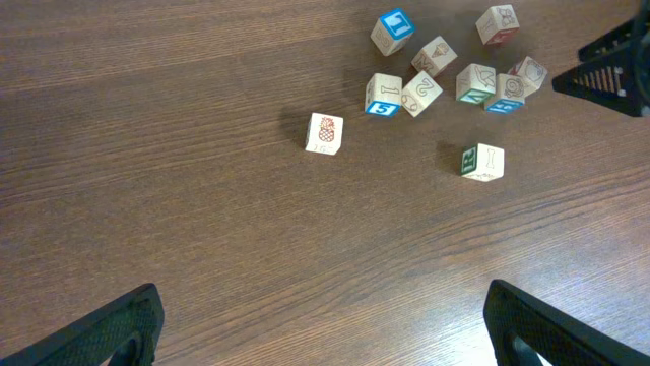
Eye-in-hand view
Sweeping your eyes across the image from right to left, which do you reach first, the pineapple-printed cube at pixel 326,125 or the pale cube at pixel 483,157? the pale cube
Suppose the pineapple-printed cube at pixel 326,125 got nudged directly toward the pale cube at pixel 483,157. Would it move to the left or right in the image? right
